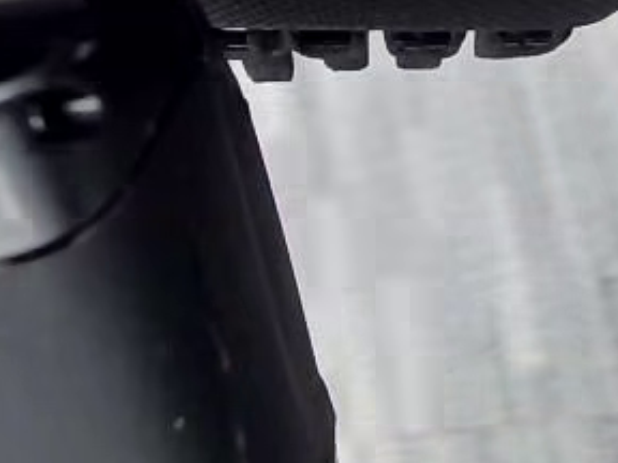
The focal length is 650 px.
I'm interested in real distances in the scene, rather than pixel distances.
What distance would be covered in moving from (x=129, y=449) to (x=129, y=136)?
26mm

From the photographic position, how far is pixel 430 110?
2.022 ft

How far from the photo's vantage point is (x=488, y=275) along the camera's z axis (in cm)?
57.5

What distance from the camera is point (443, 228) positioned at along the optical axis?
600 mm

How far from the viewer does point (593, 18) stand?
6.6 cm

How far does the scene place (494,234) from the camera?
57.6cm

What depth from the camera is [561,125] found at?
0.56 meters

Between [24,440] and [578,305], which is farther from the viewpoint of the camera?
[578,305]

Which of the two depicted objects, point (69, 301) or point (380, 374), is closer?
point (69, 301)

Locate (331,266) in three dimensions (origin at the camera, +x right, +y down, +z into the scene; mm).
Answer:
(23, 36, 658)

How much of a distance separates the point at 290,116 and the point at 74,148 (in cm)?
66.5

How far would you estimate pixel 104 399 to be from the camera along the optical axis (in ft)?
0.17

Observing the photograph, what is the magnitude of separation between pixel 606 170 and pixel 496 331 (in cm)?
16.7

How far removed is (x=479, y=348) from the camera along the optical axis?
574 millimetres

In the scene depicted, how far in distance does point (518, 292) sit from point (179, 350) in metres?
0.54

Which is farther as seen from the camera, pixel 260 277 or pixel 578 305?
pixel 578 305

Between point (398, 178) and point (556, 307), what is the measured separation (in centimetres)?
18.8

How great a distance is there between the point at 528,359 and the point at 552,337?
0.090 feet

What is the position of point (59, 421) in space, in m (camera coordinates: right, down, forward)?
(-0.020, 0.015, 0.052)

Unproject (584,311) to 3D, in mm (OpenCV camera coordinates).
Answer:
(229, 67, 534)

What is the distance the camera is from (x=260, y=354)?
0.204 ft
